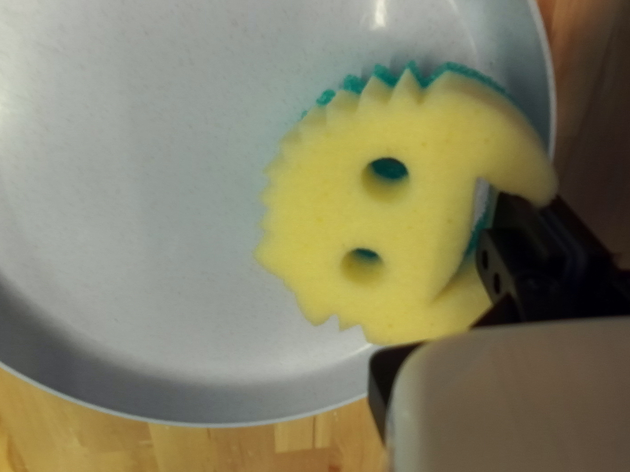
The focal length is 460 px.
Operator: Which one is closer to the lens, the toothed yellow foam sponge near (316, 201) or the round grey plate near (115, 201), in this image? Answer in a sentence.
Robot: In the depth comparison of the toothed yellow foam sponge near (316, 201) and the round grey plate near (115, 201), the closer one is the toothed yellow foam sponge.
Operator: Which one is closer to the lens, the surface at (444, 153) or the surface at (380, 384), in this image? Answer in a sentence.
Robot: In the depth comparison of the surface at (444, 153) and the surface at (380, 384), the closer one is the surface at (380, 384).
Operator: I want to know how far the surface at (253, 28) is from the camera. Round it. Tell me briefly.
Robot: The surface at (253, 28) sits 7 in from the camera.
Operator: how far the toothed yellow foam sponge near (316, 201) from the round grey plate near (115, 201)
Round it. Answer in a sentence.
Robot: The toothed yellow foam sponge near (316, 201) and the round grey plate near (115, 201) sit about 4 in from each other.
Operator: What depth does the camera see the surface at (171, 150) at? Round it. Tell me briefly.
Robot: The camera depth at the surface at (171, 150) is 7 in.
